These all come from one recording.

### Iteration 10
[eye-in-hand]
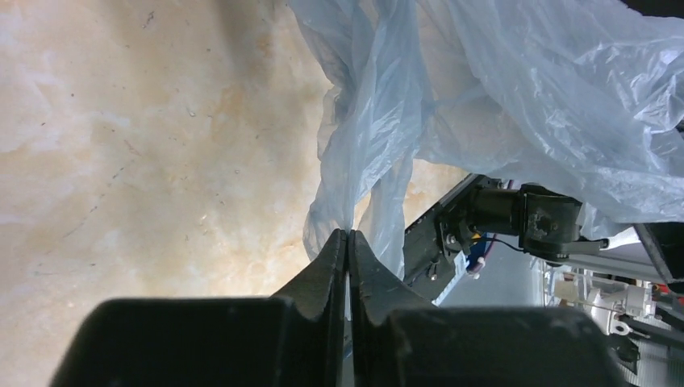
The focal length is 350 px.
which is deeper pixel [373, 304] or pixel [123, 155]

Pixel [123, 155].

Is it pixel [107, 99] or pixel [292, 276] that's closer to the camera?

Pixel [107, 99].


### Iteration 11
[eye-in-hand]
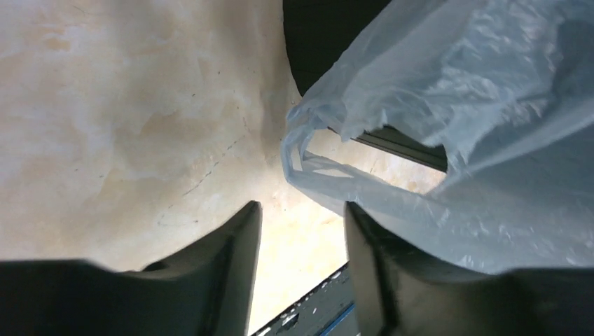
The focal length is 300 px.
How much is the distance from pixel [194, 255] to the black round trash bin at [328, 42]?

0.123 meters.


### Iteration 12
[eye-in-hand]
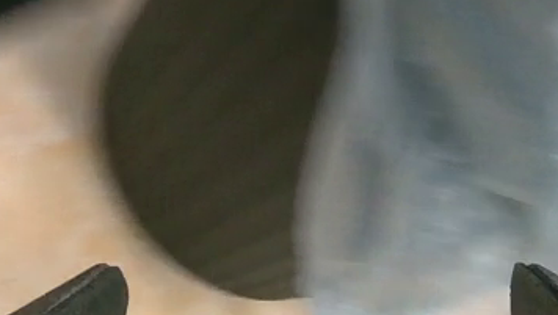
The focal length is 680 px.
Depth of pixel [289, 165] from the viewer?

0.230 meters.

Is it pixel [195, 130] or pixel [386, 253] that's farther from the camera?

Pixel [195, 130].

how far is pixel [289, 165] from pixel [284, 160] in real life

0.002 meters.


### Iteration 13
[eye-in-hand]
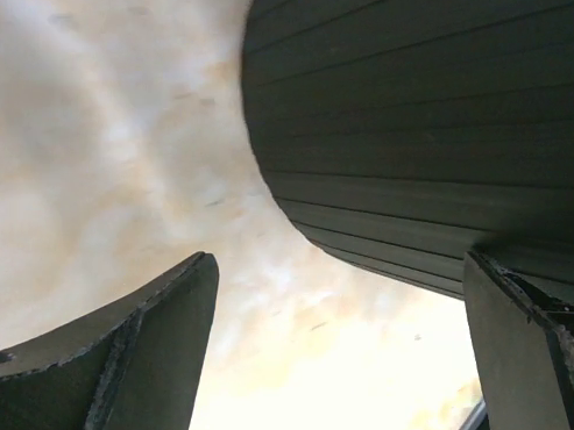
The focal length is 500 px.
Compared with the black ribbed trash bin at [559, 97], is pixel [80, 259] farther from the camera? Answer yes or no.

Yes.

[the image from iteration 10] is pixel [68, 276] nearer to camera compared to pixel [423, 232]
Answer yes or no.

Yes.

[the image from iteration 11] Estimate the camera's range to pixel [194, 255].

0.081 meters.

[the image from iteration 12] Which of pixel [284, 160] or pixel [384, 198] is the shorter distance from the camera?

Pixel [384, 198].

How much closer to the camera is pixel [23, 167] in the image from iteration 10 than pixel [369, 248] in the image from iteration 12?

0.056 meters.

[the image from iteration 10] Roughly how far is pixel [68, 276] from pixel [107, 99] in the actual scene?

0.090 meters.

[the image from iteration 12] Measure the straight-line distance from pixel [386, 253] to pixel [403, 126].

0.049 meters.

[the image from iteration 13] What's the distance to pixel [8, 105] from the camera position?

0.165 meters.

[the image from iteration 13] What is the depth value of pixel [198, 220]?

0.205 meters.

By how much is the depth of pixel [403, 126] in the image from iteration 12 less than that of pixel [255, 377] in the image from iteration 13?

0.050 meters.

